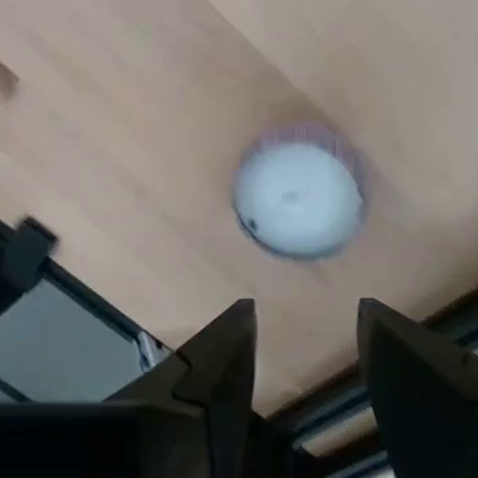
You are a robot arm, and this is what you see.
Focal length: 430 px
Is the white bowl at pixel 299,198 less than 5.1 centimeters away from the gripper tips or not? No
